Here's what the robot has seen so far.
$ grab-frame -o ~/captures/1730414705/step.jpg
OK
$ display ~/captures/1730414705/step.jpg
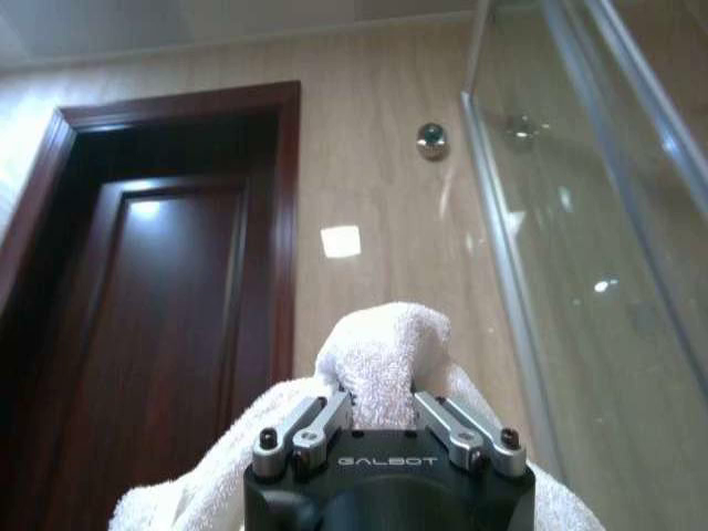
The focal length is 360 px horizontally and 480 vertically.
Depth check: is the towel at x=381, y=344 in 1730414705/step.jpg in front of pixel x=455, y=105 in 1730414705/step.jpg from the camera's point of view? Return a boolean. true
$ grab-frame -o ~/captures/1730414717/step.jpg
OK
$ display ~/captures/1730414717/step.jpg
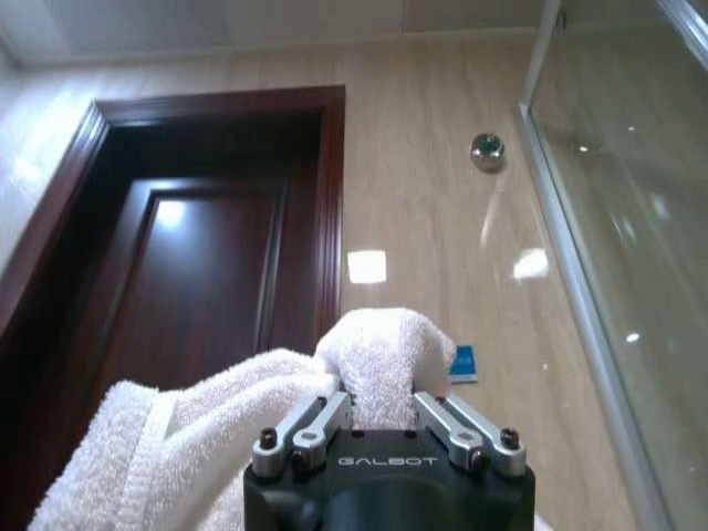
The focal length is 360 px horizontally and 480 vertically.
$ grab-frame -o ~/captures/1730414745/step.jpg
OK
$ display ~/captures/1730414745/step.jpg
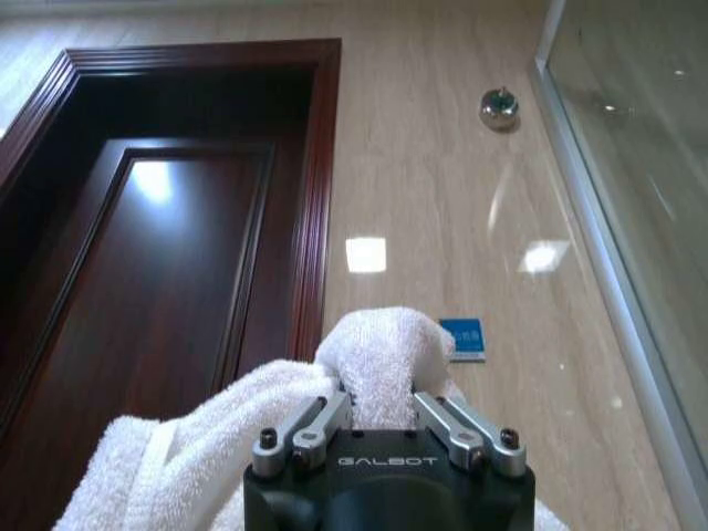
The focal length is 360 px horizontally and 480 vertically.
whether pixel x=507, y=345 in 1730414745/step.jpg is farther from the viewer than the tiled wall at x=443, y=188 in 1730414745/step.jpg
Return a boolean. false
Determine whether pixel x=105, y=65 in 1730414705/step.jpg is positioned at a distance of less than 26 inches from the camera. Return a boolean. false
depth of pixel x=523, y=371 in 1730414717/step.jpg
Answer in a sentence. The camera is 26.8 inches from pixel x=523, y=371 in 1730414717/step.jpg.
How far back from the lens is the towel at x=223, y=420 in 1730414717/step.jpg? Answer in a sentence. It's roughly 7.1 inches from the lens.
